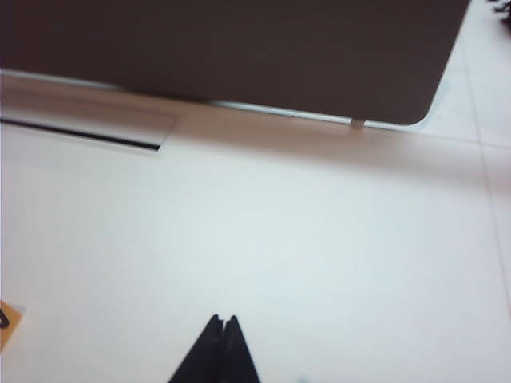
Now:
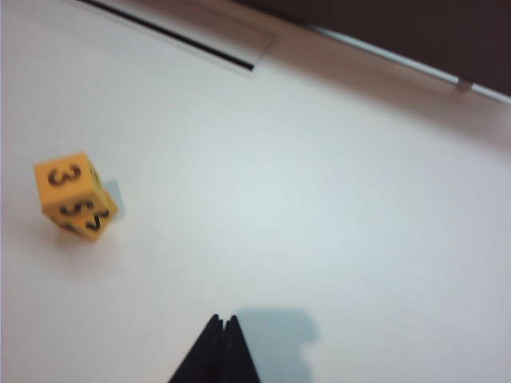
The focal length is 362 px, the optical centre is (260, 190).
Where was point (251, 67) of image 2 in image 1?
[157, 147]
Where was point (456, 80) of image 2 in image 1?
[349, 121]
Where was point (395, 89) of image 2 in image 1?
[295, 140]
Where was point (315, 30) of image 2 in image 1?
[215, 104]
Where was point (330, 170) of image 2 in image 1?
[242, 226]
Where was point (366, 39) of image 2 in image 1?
[259, 103]
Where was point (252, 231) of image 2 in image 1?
[166, 306]
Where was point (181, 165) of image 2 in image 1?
[90, 254]
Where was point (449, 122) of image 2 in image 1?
[349, 158]
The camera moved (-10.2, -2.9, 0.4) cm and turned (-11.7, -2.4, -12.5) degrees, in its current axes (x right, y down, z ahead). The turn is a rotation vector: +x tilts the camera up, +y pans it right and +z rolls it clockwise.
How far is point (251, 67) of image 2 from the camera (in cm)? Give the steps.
Match in image 1: (157, 147)
Lens distortion: small
Corrected for the turn = (157, 147) rotated by (11.7, 2.4, 12.5) degrees = (189, 49)
Shift in x = 189 - 251 = -62 px
Pixels from centre = 189 - 260 = -71 px
Depth = (focal length * move right - pixels from centre * move ahead) / shift = (362 * (-10.2) - (-71) * 0.4) / (-62) = (-3692.4 - (-28.4)) / (-62) = -3664 / (-62) = 59.1 cm
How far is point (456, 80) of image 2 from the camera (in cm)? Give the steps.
Match in image 1: (349, 121)
Lens distortion: small
Corrected for the turn = (349, 121) rotated by (11.7, 2.4, 12.5) degrees = (393, 64)
Shift in x = 393 - 456 = -63 px
Pixels from centre = 393 - 260 = 133 px
Depth = (focal length * move right - pixels from centre * move ahead) / shift = (362 * (-10.2) - 133 * 0.4) / (-63) = (-3692.4 - 53.2) / (-63) = -3745.6 / (-63) = 59.5 cm
